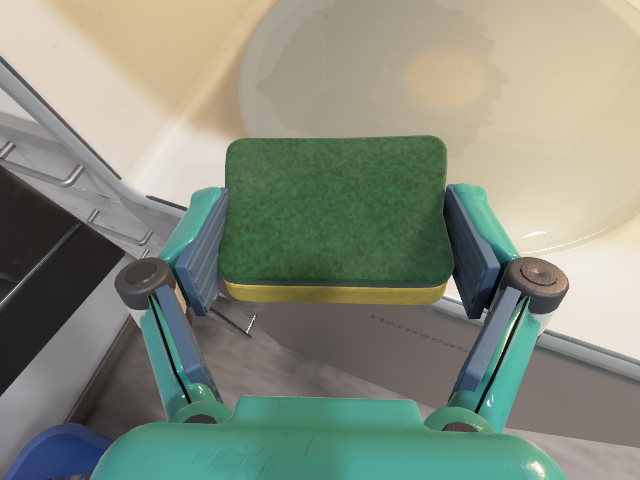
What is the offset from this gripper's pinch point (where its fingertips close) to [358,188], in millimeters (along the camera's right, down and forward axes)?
(9, -12, 2)

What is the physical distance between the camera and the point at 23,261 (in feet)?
0.598

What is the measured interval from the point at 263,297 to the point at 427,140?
9.3 cm

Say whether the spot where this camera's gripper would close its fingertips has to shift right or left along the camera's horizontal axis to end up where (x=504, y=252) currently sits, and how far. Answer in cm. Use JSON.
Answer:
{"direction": "right", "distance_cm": 4.7}

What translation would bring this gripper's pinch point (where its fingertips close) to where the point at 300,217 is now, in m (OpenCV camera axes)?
(-0.013, -0.001, -0.002)

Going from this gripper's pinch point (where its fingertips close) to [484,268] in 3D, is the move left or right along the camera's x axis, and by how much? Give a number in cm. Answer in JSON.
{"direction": "right", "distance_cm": 4.0}

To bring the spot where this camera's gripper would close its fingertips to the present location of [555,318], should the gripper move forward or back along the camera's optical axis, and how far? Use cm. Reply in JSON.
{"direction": "forward", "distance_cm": 4.6}

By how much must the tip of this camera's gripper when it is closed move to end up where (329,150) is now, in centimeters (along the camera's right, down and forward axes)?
(-0.2, -3.0, 1.2)

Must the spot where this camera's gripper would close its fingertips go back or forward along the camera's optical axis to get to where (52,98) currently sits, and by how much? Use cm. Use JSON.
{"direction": "forward", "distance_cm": 3.1}

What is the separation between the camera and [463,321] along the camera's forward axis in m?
0.234

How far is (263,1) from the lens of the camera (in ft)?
0.990

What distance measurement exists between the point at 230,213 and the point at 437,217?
7.6 cm

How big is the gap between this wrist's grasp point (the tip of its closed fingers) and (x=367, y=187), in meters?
0.018

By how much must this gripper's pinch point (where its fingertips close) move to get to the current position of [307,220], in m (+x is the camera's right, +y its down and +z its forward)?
(-0.011, 0.001, -0.003)

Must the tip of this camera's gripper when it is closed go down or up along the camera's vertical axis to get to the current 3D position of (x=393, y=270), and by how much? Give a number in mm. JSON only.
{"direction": "down", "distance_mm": 19}

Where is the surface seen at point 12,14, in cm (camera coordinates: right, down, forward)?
(-12.5, -9.2, 14.3)

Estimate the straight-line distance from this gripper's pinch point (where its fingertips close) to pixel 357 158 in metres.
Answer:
0.029

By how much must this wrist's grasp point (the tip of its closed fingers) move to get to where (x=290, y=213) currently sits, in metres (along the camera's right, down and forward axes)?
(-0.017, -0.002, -0.001)

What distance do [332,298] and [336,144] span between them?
6.5 cm

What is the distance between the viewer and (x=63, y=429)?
747 mm
